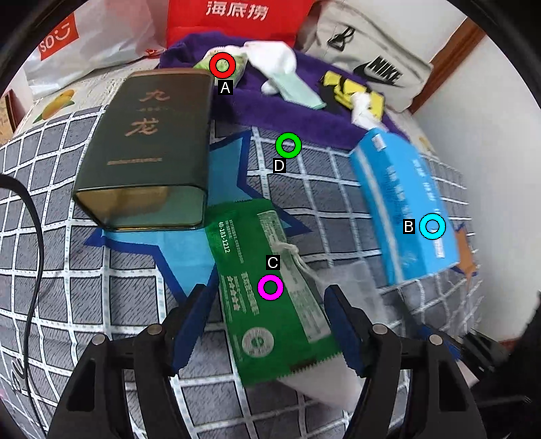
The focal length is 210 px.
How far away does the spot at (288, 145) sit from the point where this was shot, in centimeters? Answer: 19.7 centimeters
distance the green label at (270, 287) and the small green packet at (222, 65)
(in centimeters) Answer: 23.6 centimeters
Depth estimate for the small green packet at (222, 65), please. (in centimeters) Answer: 17.4 centimeters
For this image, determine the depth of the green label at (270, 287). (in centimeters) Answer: 11.8 centimeters
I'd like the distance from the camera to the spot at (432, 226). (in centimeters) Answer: 14.4 centimeters
